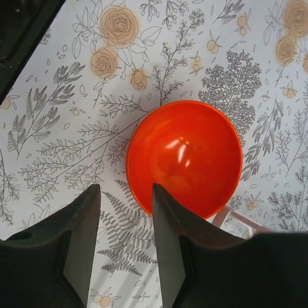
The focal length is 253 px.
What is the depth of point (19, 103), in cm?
24.1
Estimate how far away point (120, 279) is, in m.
0.28
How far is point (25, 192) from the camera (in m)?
0.25
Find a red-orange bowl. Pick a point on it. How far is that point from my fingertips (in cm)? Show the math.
Where the fingertips would meet: pixel (125, 189), depth ≈ 14.9 cm
Red-orange bowl: pixel (185, 157), depth ≈ 25.7 cm
Ahead = object depth - fingertip depth = 25.7 - 14.9 = 10.8 cm
Right of the fingertips ≈ 6.0 cm
Down from the fingertips ≈ -1.8 cm
Total distance = sqrt(ahead^2 + right^2 + down^2) = sqrt(10.8^2 + 6.0^2 + (-1.8)^2) = 12.5 cm
